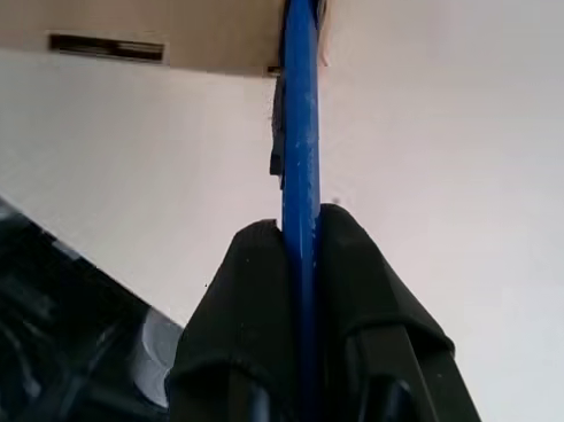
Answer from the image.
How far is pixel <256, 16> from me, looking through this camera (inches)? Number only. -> 3.9
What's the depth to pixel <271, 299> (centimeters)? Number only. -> 6.5
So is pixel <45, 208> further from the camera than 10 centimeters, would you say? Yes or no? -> yes
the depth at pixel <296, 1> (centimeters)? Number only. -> 9.8
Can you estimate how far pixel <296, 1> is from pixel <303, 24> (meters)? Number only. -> 0.006
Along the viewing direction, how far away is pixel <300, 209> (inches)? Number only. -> 3.2
